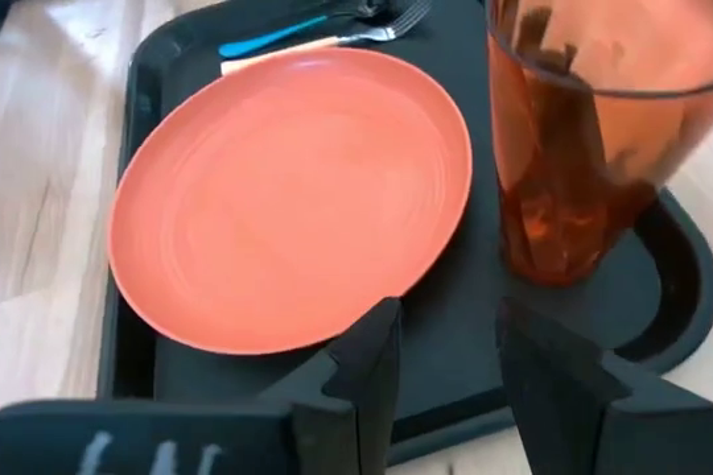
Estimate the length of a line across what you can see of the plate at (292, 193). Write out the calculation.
Real span ~ 23.9 cm
Edges: (128, 300), (450, 99)
Span in pixels = sqrt((450 - 128)**2 + (300 - 99)**2) = 380 px
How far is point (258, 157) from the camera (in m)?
0.327
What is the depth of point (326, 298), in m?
0.253
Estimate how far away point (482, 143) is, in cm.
31.0
